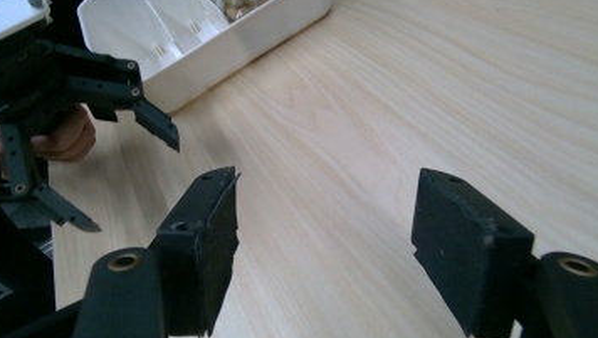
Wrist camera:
Which is the closer of the two, pixel x=314, y=158 or pixel x=313, y=41?
=> pixel x=314, y=158
What's farther from the viewpoint: pixel x=115, y=133 or pixel x=504, y=9?
=> pixel x=115, y=133
How far apart are pixel x=314, y=158 and pixel x=578, y=217 in real space, point to point in cm? Number only.
=> 15.9
distance camera pixel x=220, y=54
(Unit: cm) Number only.
=> 33.9
If I'm looking through this camera, how far away is pixel x=593, y=202 in cm? Number only.
=> 19.2
Depth to pixel x=578, y=217, please. (Unit: cm) Number only.
=> 19.0
Could you tell me how far apart pixel x=593, y=202 and pixel x=504, y=9 really are in cm? Number only.
=> 18.2
How far does pixel x=220, y=54 sit from pixel x=313, y=41 in cm? Number only.
=> 9.2
